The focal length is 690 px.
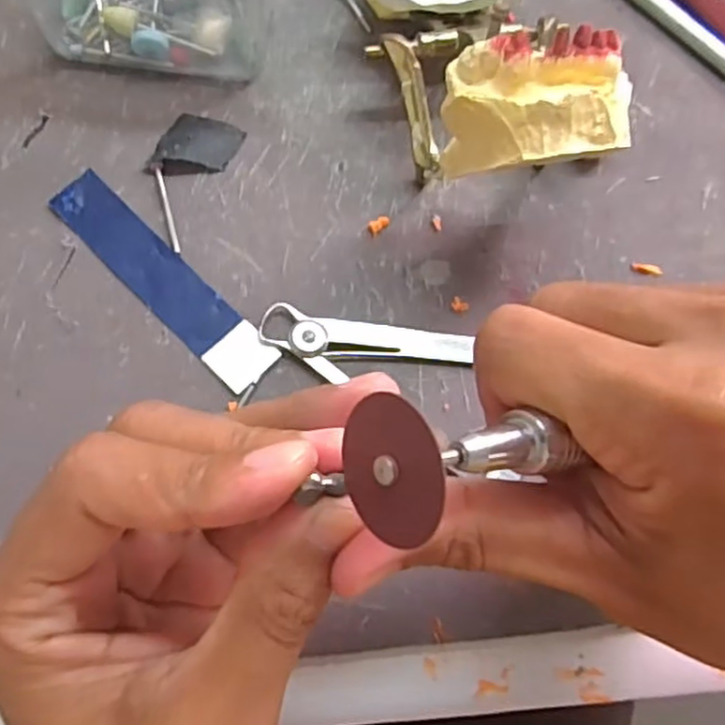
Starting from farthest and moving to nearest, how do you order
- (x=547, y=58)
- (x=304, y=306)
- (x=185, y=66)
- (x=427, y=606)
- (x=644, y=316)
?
(x=185, y=66) > (x=304, y=306) > (x=427, y=606) > (x=547, y=58) > (x=644, y=316)

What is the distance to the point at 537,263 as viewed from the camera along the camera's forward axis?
0.261 metres

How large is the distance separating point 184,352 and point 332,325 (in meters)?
0.052

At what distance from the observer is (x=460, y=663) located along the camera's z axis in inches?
8.50

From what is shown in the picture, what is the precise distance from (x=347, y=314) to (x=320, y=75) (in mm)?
106

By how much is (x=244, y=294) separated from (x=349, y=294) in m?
0.038

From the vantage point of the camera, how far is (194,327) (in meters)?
0.236

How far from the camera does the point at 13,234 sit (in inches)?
9.44

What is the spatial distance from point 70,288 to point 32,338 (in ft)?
0.072

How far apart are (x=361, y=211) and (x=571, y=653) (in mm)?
165

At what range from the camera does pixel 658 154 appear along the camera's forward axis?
283 millimetres

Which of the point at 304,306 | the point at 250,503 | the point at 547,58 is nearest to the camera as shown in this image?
the point at 250,503

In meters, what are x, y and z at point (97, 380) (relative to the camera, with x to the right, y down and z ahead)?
(-0.091, 0.006, 0.227)

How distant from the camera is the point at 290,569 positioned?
5.26 inches

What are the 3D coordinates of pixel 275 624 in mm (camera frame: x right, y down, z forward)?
(-17, 50, 133)

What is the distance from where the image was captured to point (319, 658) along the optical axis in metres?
0.209

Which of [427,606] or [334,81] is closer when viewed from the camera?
[427,606]

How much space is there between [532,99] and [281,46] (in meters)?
0.132

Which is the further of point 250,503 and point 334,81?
point 334,81

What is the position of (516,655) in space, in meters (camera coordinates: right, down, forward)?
(0.046, 0.090, 0.220)

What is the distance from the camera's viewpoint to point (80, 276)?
238mm

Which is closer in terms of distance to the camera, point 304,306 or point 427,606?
point 427,606

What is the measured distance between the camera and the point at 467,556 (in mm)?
141
